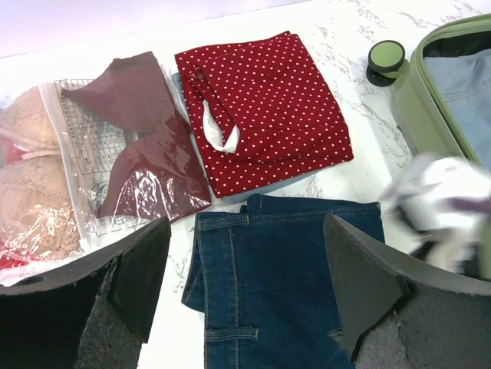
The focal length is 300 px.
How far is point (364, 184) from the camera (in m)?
0.45
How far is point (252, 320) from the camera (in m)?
0.35
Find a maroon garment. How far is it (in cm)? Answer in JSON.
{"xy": [157, 180], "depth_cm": 41.2}
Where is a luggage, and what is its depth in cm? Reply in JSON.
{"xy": [423, 109], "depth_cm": 39.2}
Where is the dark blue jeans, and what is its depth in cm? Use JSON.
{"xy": [259, 284], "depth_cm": 36.0}
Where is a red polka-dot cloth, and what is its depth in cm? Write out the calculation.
Position in the image: (265, 86)
Endpoints: (192, 128), (328, 87)
Apparent size = sqrt((328 - 192)^2 + (128 - 87)^2) = 142 px
Real size: about 21.1 cm
Distance from the camera = focal length * real size / apparent size = 300 * 21.1 / 142 = 44.6 cm
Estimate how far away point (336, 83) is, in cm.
51.6
